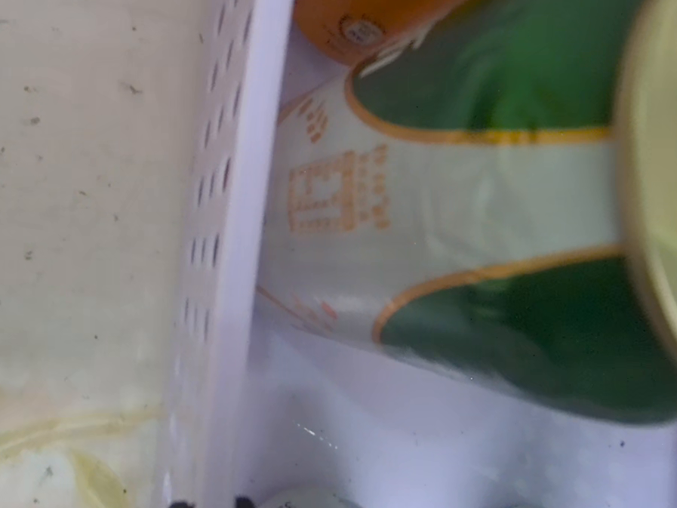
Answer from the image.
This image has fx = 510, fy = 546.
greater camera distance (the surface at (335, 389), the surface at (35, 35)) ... the surface at (335, 389)
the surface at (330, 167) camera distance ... 10.2 cm
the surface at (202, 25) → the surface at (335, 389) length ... 12.2 cm
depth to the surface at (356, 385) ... 18.6 cm
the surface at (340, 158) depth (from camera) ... 9.9 cm
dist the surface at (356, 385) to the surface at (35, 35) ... 14.7 cm
